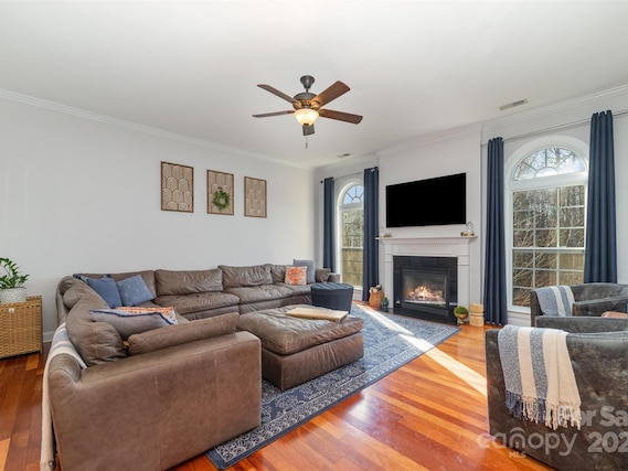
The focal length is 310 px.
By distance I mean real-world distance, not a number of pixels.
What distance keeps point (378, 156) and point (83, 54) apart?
445 centimetres

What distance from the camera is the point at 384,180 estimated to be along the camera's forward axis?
5560 mm

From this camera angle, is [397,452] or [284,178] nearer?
[397,452]

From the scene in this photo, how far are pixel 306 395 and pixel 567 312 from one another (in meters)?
2.67

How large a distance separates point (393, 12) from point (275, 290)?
3.83 metres

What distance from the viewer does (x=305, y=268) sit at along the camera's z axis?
5492mm

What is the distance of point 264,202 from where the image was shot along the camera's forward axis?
19.6ft

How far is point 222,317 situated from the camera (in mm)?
2013

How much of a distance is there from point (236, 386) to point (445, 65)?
320 cm

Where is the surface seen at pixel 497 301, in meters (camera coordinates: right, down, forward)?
(2.56, 0.92, 4.21)

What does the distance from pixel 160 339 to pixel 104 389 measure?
0.37m

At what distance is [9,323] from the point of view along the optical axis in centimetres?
315

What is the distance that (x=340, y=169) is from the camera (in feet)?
21.4

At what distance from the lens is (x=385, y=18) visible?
226 cm

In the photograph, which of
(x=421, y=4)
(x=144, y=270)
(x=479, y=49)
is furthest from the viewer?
(x=144, y=270)

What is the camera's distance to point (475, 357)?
3169mm

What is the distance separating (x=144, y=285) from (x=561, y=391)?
4253mm

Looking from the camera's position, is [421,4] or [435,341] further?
[435,341]

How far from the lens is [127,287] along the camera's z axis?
3.81 meters

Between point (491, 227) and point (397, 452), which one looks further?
point (491, 227)

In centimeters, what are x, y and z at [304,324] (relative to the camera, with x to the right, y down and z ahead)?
(-9, 82, 282)

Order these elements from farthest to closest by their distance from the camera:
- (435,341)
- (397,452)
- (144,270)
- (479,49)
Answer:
(144,270) → (435,341) → (479,49) → (397,452)

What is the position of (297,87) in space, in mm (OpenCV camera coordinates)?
(-169, -1563, 3232)
